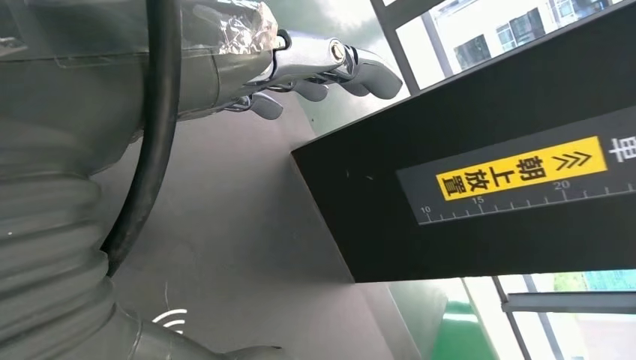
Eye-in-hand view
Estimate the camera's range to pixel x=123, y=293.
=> That's 16.8 centimeters.
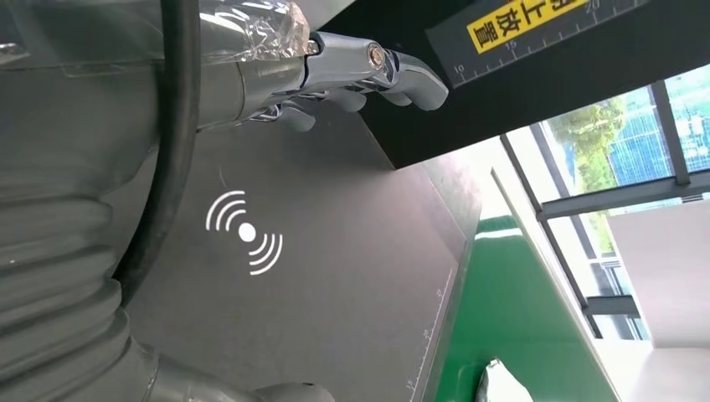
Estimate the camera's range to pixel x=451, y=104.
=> That's 28.6 centimeters.
